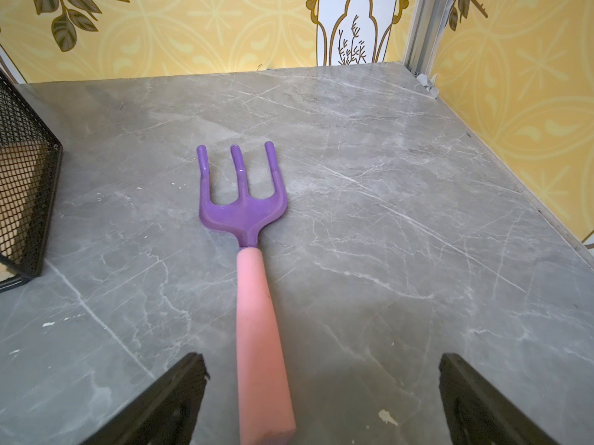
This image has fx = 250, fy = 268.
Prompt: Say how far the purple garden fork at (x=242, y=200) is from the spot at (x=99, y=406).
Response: Roughly 14.7 cm.

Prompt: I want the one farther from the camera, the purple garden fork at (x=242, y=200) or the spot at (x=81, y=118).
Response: The spot at (x=81, y=118).

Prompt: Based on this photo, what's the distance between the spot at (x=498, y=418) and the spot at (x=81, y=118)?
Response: Roughly 42.4 cm.

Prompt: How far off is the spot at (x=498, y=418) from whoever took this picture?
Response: Roughly 5.9 cm.

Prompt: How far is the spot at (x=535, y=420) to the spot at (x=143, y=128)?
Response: Roughly 40.2 cm.

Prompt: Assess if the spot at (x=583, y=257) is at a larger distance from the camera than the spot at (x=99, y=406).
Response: Yep.

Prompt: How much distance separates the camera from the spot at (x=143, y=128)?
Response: Roughly 30.0 cm.

